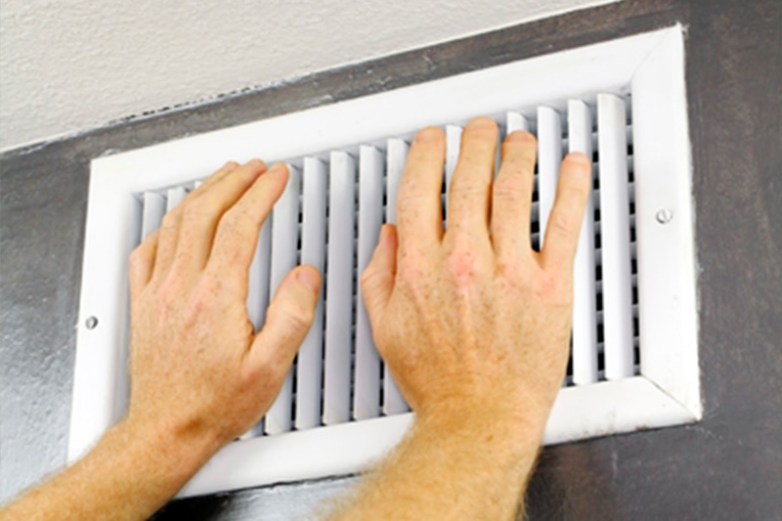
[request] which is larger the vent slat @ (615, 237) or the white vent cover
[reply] white vent cover
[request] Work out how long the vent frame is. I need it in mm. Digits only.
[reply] 381
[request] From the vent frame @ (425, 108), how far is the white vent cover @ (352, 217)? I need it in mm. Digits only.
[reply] 83
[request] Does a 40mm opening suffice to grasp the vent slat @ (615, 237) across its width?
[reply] yes
